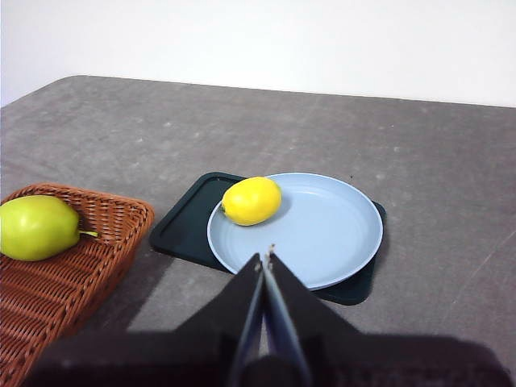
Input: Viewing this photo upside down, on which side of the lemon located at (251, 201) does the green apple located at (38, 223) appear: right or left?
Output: Right
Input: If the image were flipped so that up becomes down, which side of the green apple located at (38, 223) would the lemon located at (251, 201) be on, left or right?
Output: Right
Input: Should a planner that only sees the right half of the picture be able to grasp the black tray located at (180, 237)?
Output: No
